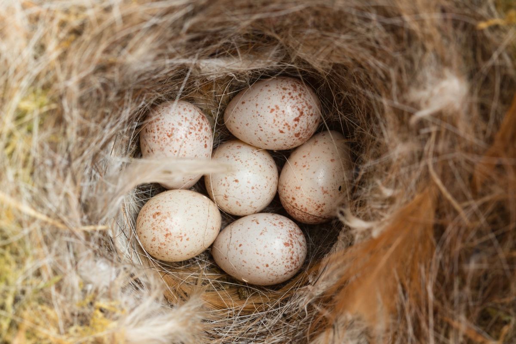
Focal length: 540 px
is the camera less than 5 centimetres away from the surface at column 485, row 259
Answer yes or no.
no
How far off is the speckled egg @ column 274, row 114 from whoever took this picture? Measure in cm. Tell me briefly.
The depth is 8.6 centimetres.
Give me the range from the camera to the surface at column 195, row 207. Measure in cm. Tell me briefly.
Close to 8.7 centimetres.
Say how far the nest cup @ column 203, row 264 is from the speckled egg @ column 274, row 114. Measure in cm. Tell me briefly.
Around 3.0 centimetres, point to point.
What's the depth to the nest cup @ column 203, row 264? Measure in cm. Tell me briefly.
9.5 centimetres from the camera.
